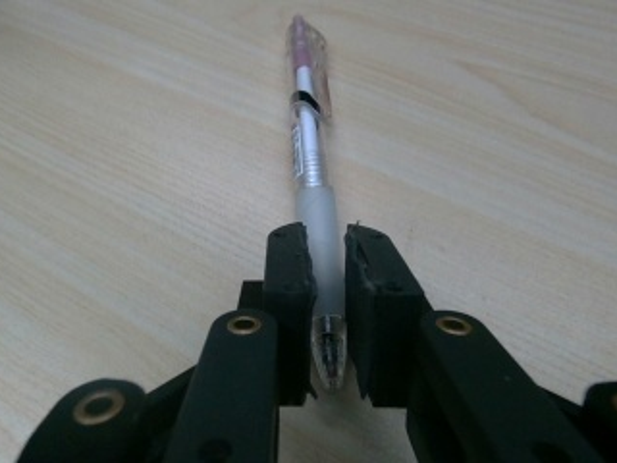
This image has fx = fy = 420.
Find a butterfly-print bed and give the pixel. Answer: The camera can't see the butterfly-print bed from here.
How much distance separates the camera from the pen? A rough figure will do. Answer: Close to 0.13 metres.
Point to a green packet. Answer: I'd need a view that shows the green packet, and this one doesn't.
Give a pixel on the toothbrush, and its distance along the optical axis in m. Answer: I can't tell, because I don't see any toothbrush.
